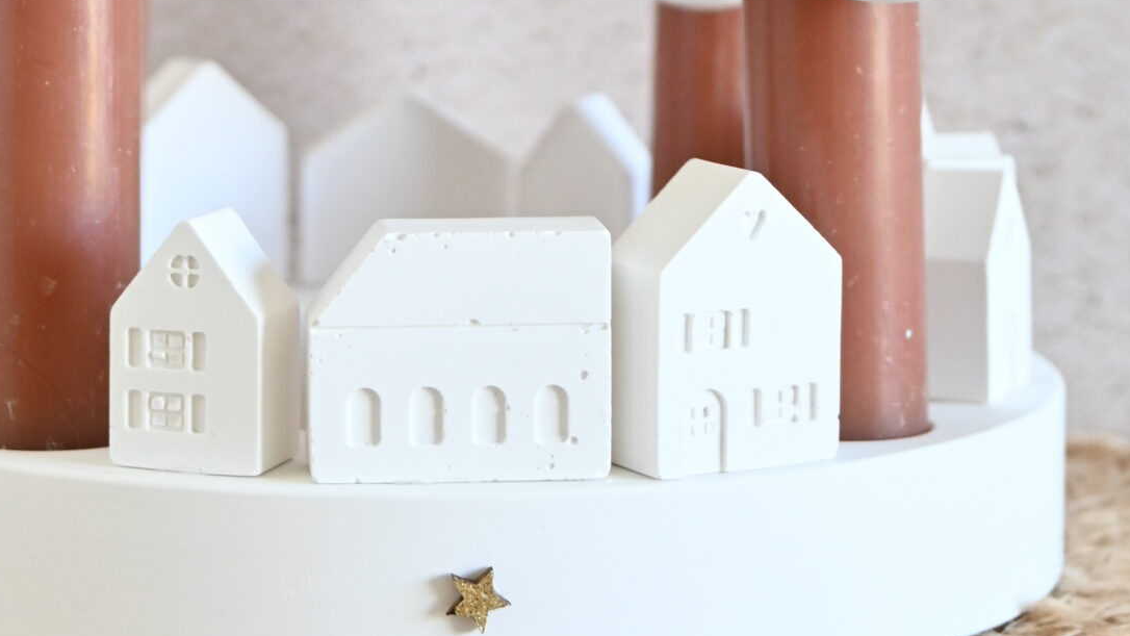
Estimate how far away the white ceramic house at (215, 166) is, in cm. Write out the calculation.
Endpoints: (168, 61), (287, 275)
Actual span: about 4.2 cm
Span in the image = sqrt((287 - 168)^2 + (275 - 61)^2) = 245 px
Focal length: about 3470 px
Distance from the camera = focal length * actual span / span in the image = 3470 * 4.2 / 245 = 59.5 cm
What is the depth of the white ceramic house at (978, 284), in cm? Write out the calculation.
Endpoints: (975, 133), (981, 404)
Actual span: about 3.9 cm
Span in the image = sqrt((981 - 975)^2 + (404 - 133)^2) = 271 px
Distance from the camera = focal length * actual span / span in the image = 3470 * 3.9 / 271 = 49.9 cm
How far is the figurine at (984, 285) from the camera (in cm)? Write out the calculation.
Endpoints: (976, 133), (982, 403)
Actual span: about 3.9 cm
Span in the image = sqrt((982 - 976)^2 + (403 - 133)^2) = 270 px
Distance from the camera = focal length * actual span / span in the image = 3470 * 3.9 / 270 = 50.1 cm
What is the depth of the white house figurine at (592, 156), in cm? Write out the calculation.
Endpoints: (611, 100), (612, 235)
Actual span: about 2.3 cm
Span in the image = sqrt((612 - 611)^2 + (235 - 100)^2) = 135 px
Distance from the camera = focal length * actual span / span in the image = 3470 * 2.3 / 135 = 59.1 cm
